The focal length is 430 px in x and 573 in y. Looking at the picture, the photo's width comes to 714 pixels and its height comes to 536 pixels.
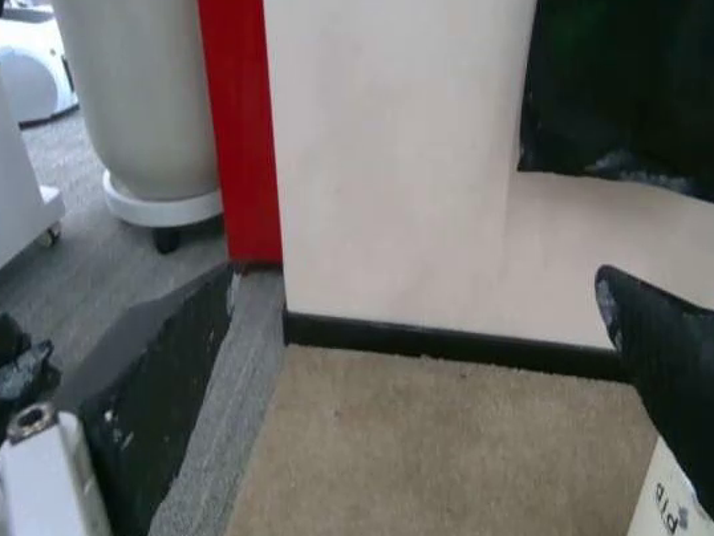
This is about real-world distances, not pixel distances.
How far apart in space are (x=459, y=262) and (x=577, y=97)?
0.856ft

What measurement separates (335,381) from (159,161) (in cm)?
52.9

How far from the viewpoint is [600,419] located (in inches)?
27.57

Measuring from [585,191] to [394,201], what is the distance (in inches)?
11.48

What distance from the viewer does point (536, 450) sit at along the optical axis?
665mm

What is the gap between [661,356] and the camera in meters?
0.093

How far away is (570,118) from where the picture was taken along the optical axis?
55.2 cm

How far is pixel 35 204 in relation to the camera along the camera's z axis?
0.973 meters

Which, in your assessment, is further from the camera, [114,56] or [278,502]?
[114,56]

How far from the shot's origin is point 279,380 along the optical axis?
2.538 feet

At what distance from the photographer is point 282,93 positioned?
25.51 inches

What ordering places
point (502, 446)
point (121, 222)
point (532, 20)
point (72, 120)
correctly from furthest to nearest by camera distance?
1. point (72, 120)
2. point (121, 222)
3. point (502, 446)
4. point (532, 20)

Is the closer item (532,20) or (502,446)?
(532,20)

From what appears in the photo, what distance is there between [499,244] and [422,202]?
137mm

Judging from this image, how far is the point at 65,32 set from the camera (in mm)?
850

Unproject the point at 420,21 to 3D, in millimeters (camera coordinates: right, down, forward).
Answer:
(86, -249, 577)

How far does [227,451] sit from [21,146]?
2.257 feet

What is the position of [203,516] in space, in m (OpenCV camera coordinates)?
(-0.223, 0.273, 0.636)

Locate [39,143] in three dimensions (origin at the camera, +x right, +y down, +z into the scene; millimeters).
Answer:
(-1071, -314, 1500)

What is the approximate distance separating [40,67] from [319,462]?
1.569 metres

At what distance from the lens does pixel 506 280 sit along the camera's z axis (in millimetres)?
715

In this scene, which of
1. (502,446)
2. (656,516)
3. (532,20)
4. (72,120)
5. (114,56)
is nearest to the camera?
(656,516)
